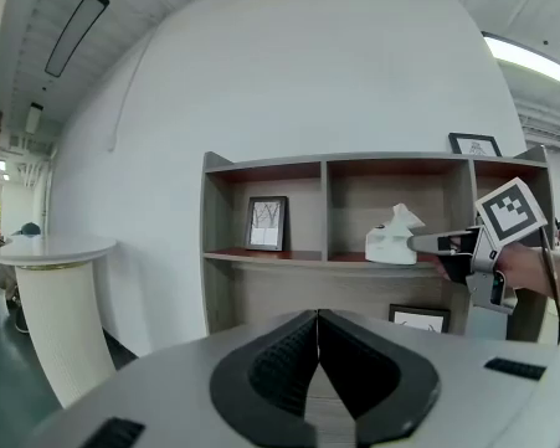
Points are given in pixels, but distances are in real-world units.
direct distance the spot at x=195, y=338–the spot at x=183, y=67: 126 centimetres
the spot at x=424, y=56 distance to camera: 36 centimetres
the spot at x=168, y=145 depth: 74 centimetres
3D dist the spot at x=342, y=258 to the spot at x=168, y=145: 83 centimetres
